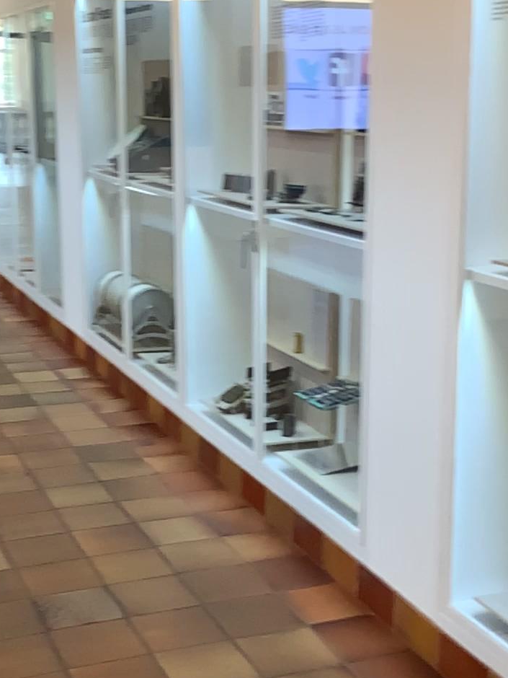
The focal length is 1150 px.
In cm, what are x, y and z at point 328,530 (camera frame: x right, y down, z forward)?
(25, 66, 396)

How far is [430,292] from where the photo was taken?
3.20m

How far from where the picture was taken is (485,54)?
3.04m

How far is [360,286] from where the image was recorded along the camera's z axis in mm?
3476

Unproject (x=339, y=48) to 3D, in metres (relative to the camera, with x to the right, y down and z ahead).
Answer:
(0.33, -1.14, 4.49)

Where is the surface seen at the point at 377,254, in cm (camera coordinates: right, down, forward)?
(36, -25, 338)

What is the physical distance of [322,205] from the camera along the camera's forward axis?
447 centimetres

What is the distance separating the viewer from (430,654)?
3301mm

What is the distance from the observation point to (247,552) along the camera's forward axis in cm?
408

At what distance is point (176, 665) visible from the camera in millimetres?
3288

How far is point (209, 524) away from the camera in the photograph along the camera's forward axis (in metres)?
4.31

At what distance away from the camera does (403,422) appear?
3.38m
